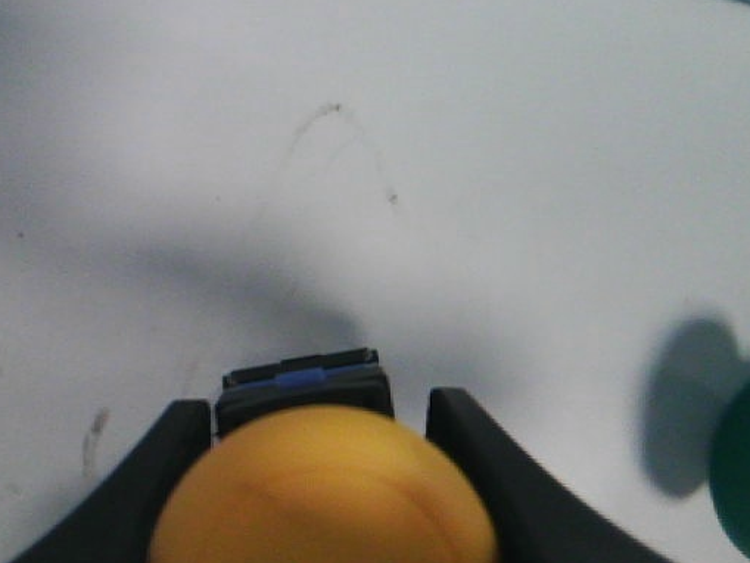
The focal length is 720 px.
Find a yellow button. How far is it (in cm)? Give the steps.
Pixel: (326, 510)
Edge pixels: (165, 506), (484, 506)
Size in the image = 484 - 165 = 319 px
Real size ≈ 3.3 cm
Distance = focal length × real size / size in the image = 720 × 3.3 / 319 = 7.4 cm
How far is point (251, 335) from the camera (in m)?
0.15
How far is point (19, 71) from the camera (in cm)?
15.6
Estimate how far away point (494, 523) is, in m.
0.08
